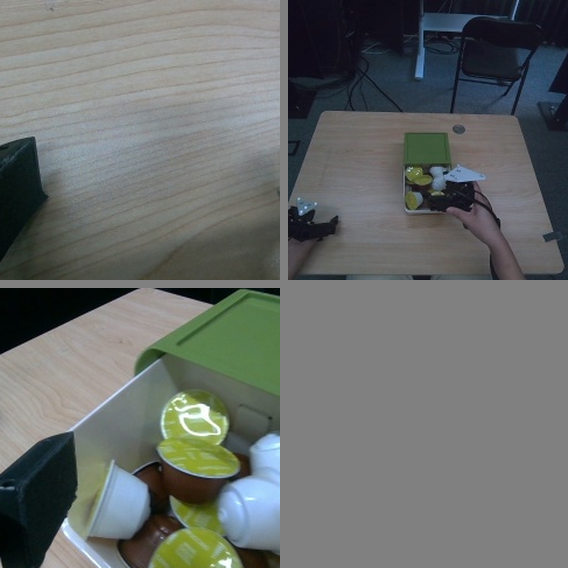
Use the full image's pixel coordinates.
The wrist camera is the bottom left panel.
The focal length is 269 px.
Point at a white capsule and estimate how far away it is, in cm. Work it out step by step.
Pixel: (122, 504)
Opposite edges: (111, 538), (134, 476)
Size in the image = sqrt((134 - 111)^2 + (538 - 476)^2) = 66 px
Actual size ≈ 4.0 cm
Distance = focal length * actual size / size in the image = 269 * 4.0 / 66 = 16.3 cm
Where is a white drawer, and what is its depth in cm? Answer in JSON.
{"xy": [105, 428], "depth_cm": 17.6}
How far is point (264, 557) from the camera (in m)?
0.171
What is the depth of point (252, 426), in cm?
20.7
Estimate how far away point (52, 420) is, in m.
0.327
